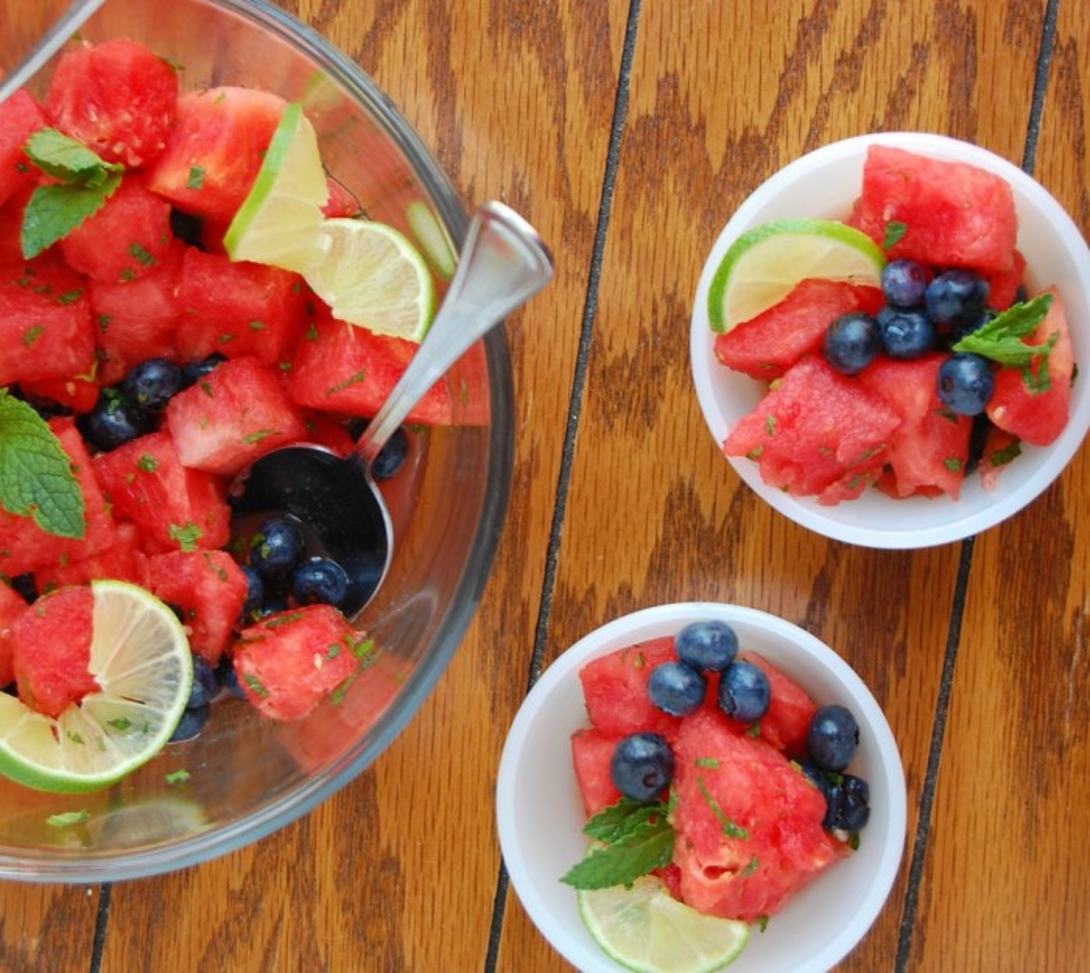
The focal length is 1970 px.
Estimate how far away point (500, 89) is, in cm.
57.0
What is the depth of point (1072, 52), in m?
0.561
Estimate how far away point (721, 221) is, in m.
0.568
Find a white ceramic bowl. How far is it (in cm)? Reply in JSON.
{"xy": [562, 818], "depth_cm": 57.0}
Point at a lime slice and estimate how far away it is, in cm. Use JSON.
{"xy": [787, 265], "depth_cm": 52.6}
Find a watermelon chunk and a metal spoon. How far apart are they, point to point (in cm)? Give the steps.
Watermelon chunk: at (743, 822), depth ~ 52.8 cm
Metal spoon: at (349, 480), depth ~ 54.3 cm
Gap across the image ~ 14.1 cm
Depth gap = 54.3 - 52.8 = 1.5 cm
Total distance = sqrt(gap across the image**2 + depth gap**2) = sqrt(14.1**2 + 1.5**2) = 14.2 cm
